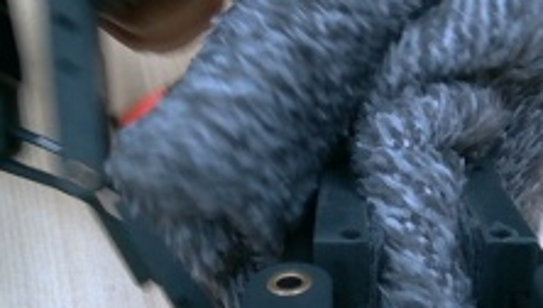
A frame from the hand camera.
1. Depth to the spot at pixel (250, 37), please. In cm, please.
8.3 centimeters
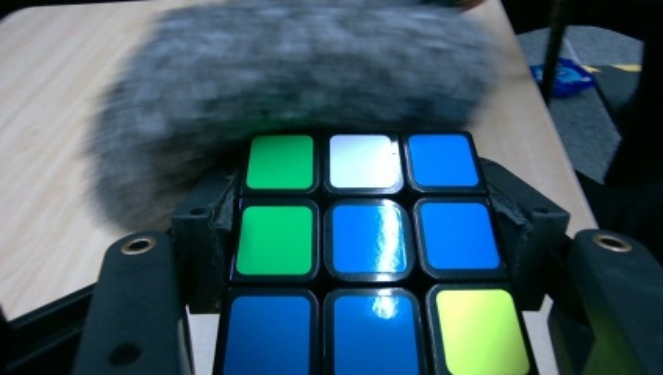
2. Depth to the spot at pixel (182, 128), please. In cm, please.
9.7 centimeters
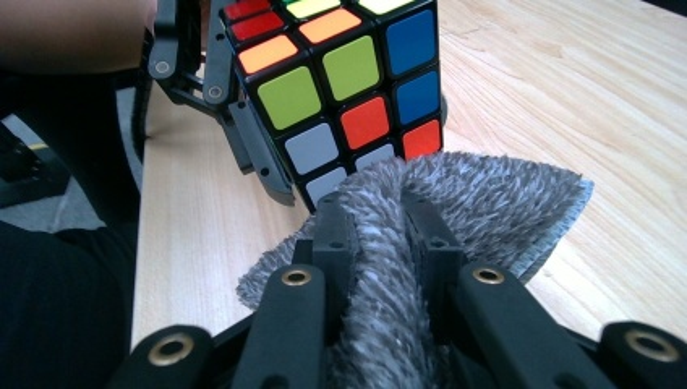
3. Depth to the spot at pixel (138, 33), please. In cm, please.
25.9 centimeters
